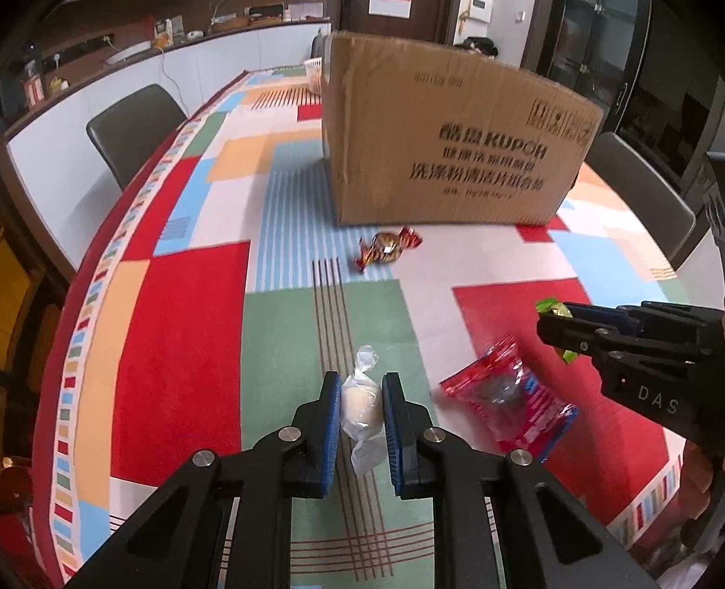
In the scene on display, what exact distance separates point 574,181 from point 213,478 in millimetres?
334

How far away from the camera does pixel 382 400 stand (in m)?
0.108

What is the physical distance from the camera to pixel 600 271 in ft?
0.781

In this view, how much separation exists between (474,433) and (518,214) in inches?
8.16

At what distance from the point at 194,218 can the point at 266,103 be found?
1.305ft

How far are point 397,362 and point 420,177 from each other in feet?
0.439

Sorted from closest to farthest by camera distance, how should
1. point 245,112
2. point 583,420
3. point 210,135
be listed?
point 583,420
point 210,135
point 245,112

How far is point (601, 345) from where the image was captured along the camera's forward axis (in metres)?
0.097

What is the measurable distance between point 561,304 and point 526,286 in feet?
0.206

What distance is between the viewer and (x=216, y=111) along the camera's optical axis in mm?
439

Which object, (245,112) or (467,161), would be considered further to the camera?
(245,112)

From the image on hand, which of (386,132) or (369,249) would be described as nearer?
(386,132)

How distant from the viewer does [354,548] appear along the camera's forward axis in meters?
0.102

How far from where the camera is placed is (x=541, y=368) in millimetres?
168

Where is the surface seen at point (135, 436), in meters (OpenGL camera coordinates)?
(-0.142, -0.086, -0.119)

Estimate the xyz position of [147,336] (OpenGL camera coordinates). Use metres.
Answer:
(-0.154, -0.028, -0.161)

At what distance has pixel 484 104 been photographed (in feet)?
0.491

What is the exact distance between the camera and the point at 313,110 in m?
0.428

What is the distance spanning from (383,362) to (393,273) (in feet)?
0.232

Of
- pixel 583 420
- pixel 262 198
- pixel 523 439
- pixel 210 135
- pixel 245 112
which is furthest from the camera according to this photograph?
pixel 245 112

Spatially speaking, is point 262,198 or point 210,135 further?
point 210,135

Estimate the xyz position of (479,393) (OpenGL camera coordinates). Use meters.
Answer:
(0.065, -0.054, -0.141)

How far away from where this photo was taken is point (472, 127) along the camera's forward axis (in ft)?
0.540
